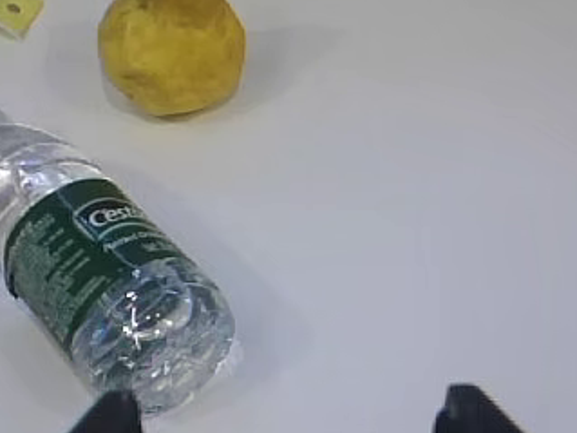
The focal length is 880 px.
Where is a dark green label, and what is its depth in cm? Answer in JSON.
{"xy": [82, 234], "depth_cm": 33.9}
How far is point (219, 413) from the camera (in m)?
0.356
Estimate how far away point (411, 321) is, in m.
0.382
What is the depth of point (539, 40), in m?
0.498
